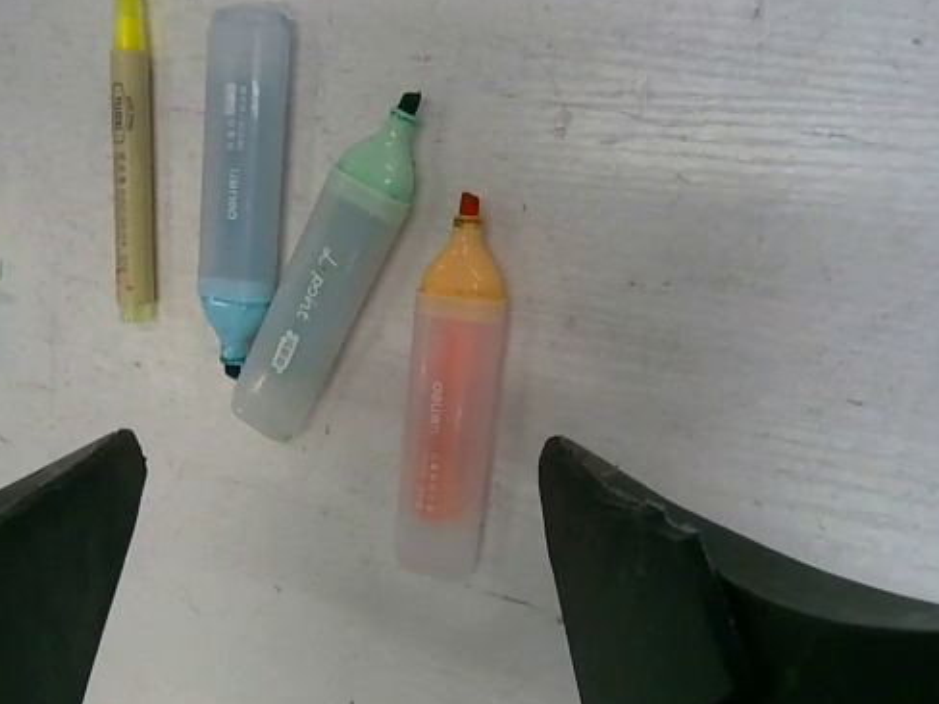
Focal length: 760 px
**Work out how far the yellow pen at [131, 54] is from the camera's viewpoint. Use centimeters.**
about 22 centimeters

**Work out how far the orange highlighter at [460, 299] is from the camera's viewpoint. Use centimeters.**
about 19 centimeters

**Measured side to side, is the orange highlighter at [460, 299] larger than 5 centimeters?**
nope

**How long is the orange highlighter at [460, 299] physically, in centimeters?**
about 11 centimeters

